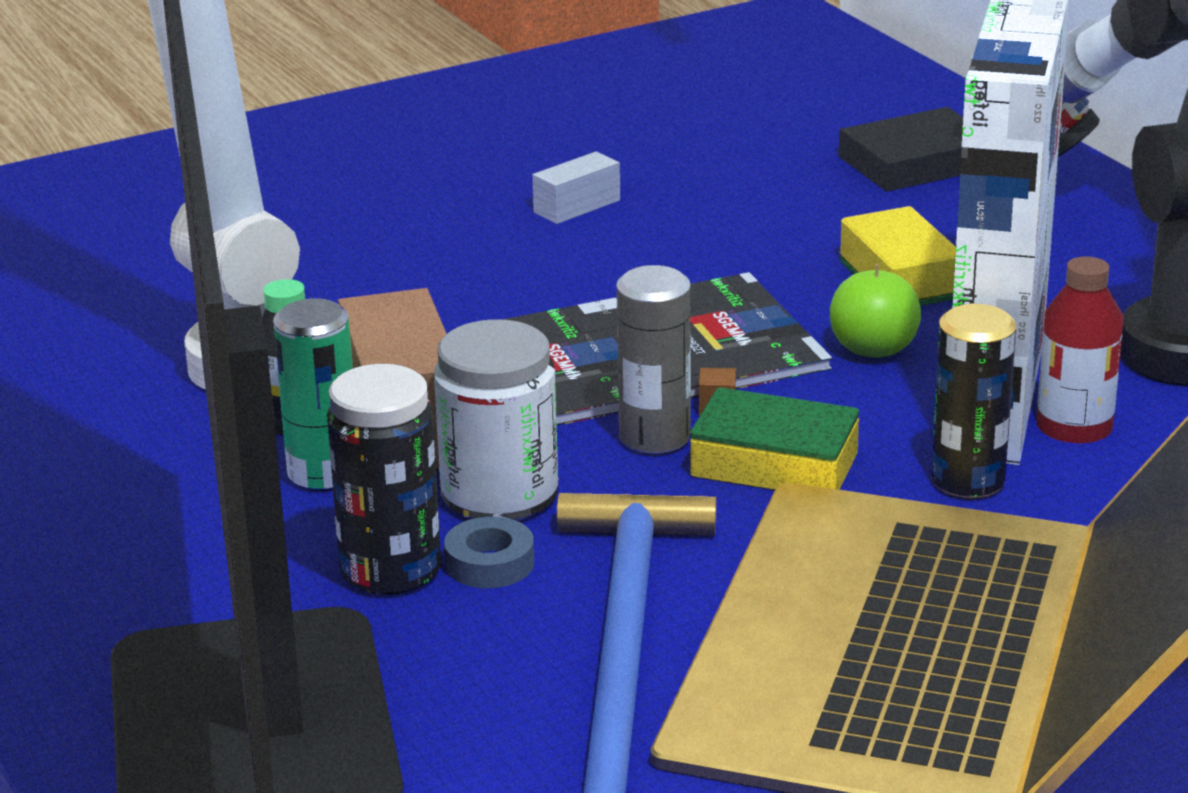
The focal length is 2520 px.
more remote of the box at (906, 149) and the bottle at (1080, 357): The box.
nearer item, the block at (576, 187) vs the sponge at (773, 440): The sponge.
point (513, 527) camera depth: 1.7 meters.
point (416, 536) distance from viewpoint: 1.7 meters.
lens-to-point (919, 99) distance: 2.4 meters.
